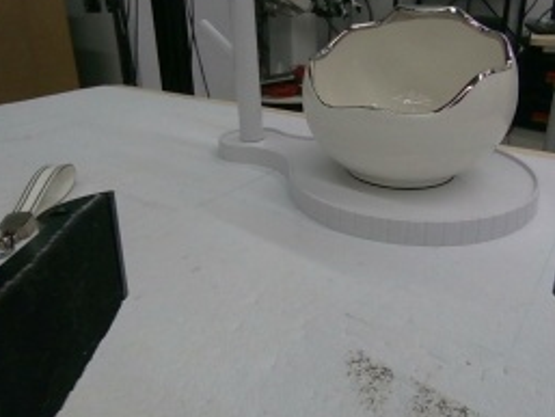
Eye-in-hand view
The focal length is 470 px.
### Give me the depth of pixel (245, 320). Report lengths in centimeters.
~20.7 cm.

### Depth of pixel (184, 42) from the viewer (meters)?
~1.575 m.

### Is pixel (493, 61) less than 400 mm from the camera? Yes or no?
Yes.

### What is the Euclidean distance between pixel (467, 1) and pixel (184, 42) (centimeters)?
~185.1 cm.

